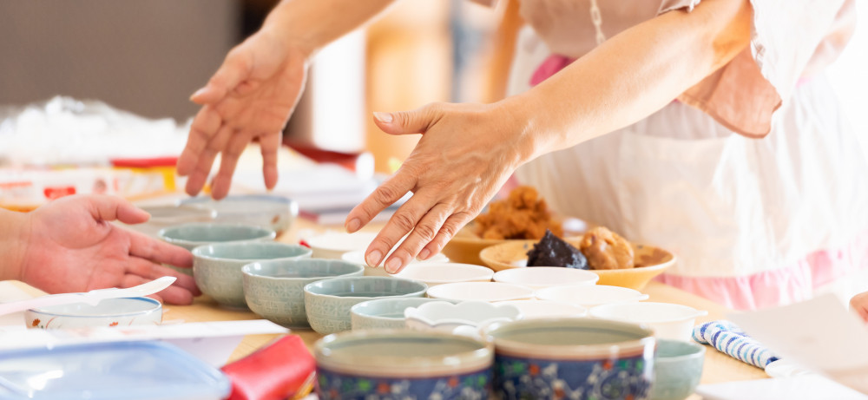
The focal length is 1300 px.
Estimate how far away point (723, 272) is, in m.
1.592
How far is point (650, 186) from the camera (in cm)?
159.9
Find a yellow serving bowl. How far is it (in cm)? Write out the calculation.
Location: (611, 278)
Edge pixels: (450, 257), (674, 264)
Size in the image = √((674 − 450)² + (264 − 257)²) = 224 px
Physical size ≈ 23.4 cm
Depth = focal length × physical size ÷ size in the image = 1300 × 23.4 ÷ 224 = 135.8 cm
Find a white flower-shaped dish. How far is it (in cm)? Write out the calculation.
Location: (458, 315)
Edge pixels: (406, 318), (520, 311)
Size in the image = √((520 − 406)² + (318 − 311)²) = 114 px
Physical size ≈ 8.9 cm
Depth = focal length × physical size ÷ size in the image = 1300 × 8.9 ÷ 114 = 101.5 cm
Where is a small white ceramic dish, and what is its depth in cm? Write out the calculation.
Location: (97, 313)
Edge pixels: (24, 318), (161, 310)
Size in the image = √((161 − 24)² + (318 − 310)²) = 137 px
Physical size ≈ 11.3 cm
Depth = focal length × physical size ÷ size in the image = 1300 × 11.3 ÷ 137 = 107.2 cm
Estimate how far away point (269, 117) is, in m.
1.634
